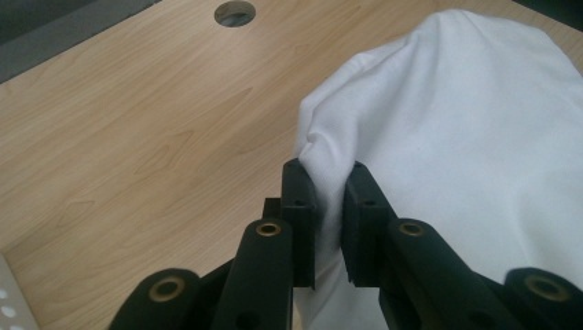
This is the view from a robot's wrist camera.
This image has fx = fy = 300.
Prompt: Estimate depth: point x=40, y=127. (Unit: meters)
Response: 0.279 meters

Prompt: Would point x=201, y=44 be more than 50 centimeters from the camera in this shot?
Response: no

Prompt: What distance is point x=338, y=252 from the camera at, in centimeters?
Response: 9.4 centimeters

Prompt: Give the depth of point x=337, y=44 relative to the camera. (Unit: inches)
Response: 12.8 inches

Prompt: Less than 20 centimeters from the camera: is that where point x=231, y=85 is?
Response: no

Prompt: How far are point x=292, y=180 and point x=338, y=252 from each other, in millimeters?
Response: 28 millimeters

